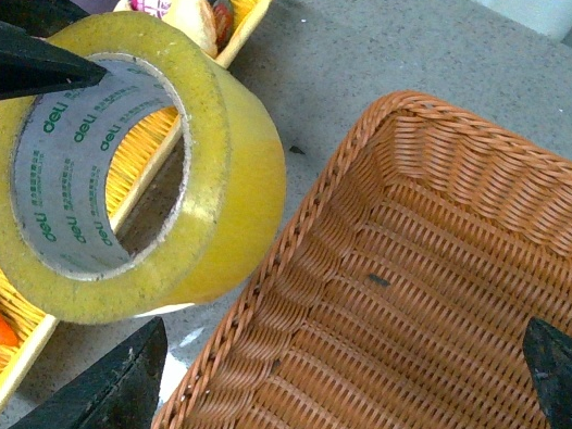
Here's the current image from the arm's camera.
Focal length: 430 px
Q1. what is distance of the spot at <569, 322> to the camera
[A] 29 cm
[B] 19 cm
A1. [A]

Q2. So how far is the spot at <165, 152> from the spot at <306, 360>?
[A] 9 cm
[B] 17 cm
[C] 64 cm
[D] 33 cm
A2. [B]

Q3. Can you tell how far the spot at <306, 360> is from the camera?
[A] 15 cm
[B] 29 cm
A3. [B]

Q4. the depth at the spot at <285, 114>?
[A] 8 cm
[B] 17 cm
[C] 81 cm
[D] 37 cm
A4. [D]

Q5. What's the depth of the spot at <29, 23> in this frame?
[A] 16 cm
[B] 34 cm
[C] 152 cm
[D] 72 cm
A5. [A]

